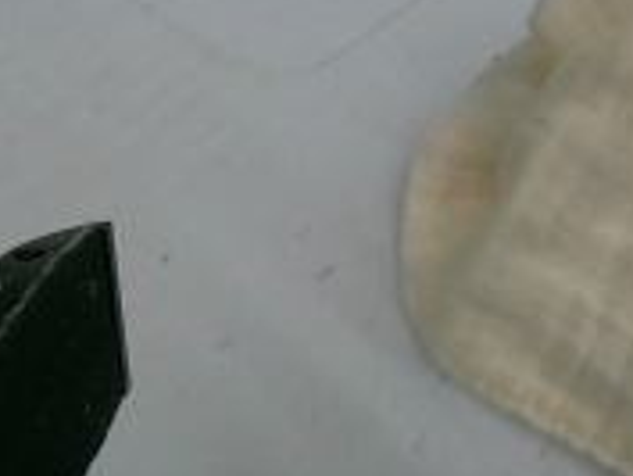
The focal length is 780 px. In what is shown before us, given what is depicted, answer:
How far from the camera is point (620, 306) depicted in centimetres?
17.2

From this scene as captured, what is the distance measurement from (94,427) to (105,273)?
0.019 meters

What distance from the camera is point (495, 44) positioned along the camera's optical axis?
0.834 feet

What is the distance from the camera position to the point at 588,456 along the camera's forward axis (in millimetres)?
172

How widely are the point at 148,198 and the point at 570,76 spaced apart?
12.2 centimetres

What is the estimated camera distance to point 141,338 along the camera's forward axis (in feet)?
0.654

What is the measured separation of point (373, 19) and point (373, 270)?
0.336 ft

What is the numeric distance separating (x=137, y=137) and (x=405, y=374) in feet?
0.369

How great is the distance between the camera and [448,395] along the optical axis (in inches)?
7.24

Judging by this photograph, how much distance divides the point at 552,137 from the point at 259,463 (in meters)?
0.098

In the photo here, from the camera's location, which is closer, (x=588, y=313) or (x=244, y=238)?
(x=588, y=313)

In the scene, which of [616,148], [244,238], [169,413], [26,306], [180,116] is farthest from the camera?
[180,116]

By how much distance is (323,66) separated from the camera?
0.254m

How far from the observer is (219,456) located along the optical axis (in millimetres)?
180

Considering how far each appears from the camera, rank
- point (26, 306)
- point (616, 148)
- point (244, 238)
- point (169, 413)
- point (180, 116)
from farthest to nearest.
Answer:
point (180, 116)
point (244, 238)
point (169, 413)
point (616, 148)
point (26, 306)

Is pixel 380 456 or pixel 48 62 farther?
pixel 48 62

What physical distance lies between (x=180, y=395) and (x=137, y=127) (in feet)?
0.305

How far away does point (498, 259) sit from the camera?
0.581 ft

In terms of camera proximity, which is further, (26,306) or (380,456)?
(380,456)

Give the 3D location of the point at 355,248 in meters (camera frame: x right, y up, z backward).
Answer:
(0.011, -0.003, -0.211)

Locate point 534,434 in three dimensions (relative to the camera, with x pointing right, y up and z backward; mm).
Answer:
(50, -45, -177)

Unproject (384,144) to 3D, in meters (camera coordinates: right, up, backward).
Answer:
(0.021, 0.028, -0.232)

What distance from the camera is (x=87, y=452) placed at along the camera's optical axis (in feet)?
0.296
